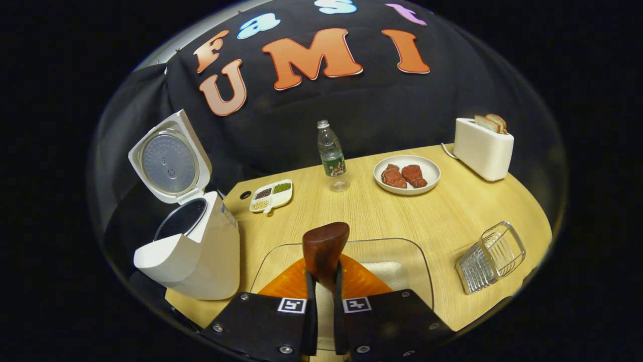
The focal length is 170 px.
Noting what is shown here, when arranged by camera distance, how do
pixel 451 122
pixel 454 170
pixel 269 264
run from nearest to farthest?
pixel 269 264
pixel 454 170
pixel 451 122

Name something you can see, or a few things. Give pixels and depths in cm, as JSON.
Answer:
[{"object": "counter", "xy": [397, 211], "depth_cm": 34.6}, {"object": "wooden spoon", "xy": [323, 249], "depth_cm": 9.0}]

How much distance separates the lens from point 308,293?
0.08 m

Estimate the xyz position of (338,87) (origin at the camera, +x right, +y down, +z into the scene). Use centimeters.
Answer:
(6.1, -43.0, 52.4)

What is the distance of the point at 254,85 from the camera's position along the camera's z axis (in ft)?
1.76

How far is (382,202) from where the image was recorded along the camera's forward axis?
1.270 feet

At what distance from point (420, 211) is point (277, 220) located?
1.235ft

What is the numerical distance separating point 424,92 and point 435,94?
5.8 cm

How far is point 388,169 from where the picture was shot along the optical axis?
480 mm

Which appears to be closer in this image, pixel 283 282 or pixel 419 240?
pixel 283 282

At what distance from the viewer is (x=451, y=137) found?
0.56 meters

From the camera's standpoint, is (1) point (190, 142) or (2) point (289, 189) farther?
(2) point (289, 189)

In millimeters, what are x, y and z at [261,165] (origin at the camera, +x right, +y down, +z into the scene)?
(-332, -120, 829)

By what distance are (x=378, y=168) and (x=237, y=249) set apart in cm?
47.6

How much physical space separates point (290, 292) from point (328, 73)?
70.1 cm

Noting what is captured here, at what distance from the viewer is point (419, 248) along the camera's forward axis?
0.790 ft

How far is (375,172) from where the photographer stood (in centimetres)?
47.8

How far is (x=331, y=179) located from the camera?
0.46 meters
